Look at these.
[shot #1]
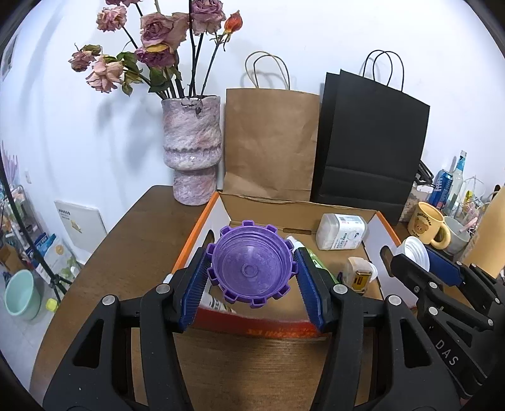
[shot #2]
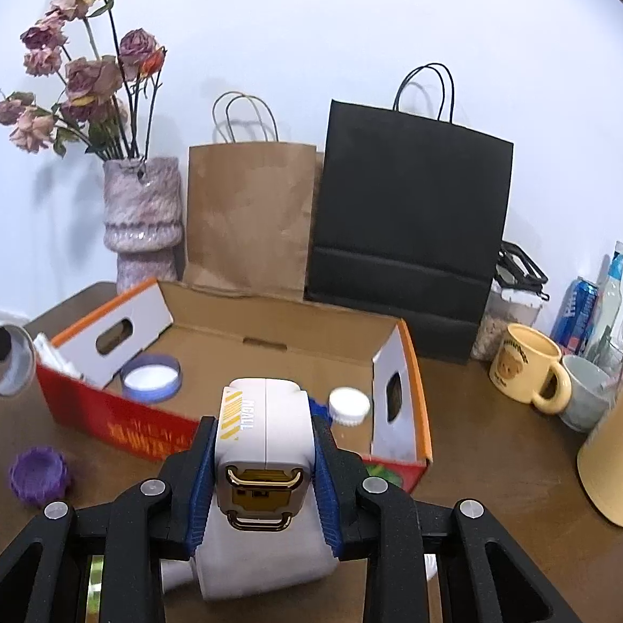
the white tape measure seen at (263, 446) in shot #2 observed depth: 10 centimetres
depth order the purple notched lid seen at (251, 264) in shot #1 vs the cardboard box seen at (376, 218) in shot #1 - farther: The cardboard box
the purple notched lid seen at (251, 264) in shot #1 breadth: 5 centimetres
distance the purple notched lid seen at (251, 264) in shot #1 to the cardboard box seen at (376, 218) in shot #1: 33 centimetres
